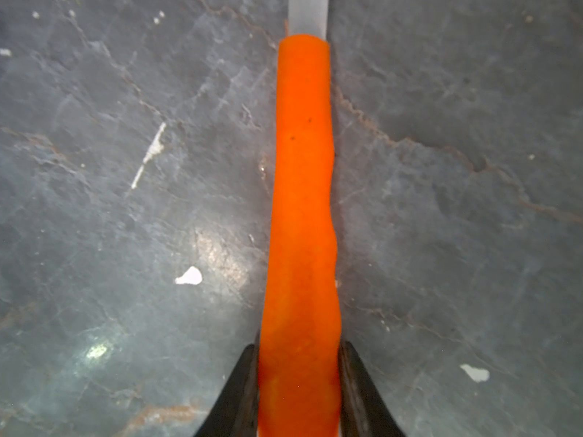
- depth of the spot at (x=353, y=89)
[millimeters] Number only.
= 81
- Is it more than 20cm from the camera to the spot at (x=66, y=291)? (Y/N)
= N
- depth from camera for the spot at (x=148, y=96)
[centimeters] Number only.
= 8.7
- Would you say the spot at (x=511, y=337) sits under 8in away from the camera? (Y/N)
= Y
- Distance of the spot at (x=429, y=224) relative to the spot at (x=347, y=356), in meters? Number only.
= 0.052
